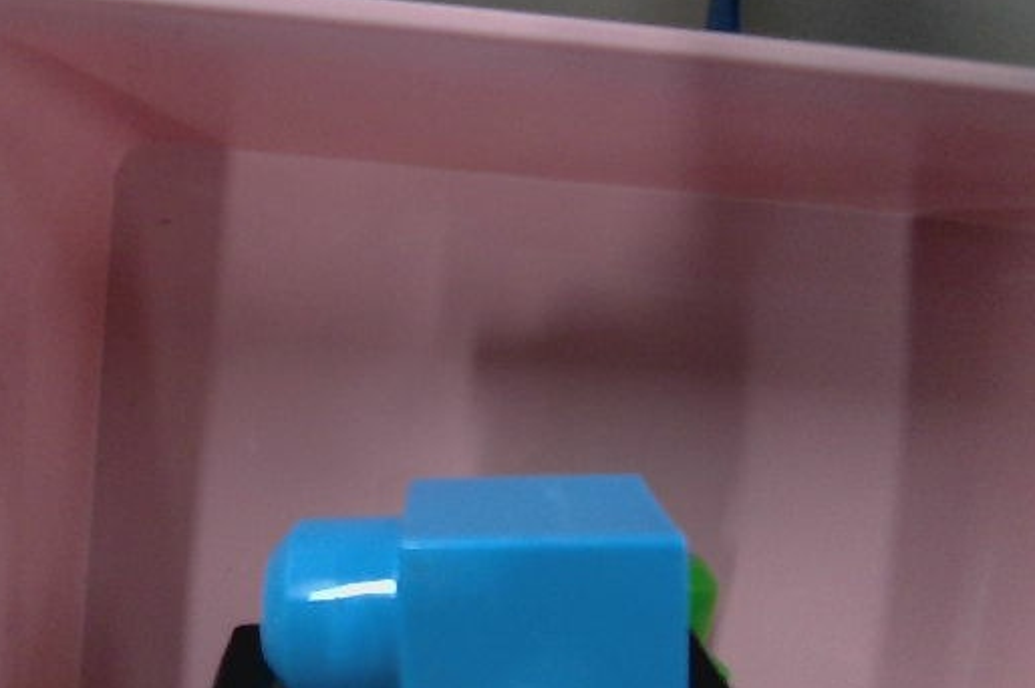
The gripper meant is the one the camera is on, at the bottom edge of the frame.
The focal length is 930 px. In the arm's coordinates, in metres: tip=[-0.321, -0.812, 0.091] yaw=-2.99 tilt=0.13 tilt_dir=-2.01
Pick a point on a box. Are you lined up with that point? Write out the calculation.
Box: pixel (228, 264)
Going straight down, the gripper lands at: (474, 664)
Gap right in the picture: about -0.050 m
Gap up in the picture: about 0.075 m
Picture right, in the arm's axes = (cos(yaw), sin(yaw)) = (cos(-2.99), sin(-2.99)) = (-0.989, -0.151)
Picture up, in the arm's axes = (-sin(yaw), cos(yaw)) = (0.151, -0.989)
Move = gap right * picture right + gap up * picture up = -0.050 * (-0.989, -0.151) + 0.075 * (0.151, -0.989) = (0.061, -0.067) m
Target = tip + move = (-0.321, -0.812) + (0.061, -0.067) = (-0.260, -0.879) m
Length of the move = sqrt(0.061^2 + (-0.067)^2) = 0.091 m
Lined up (within 0.02 m)? 0.091 >= 0.02, so no
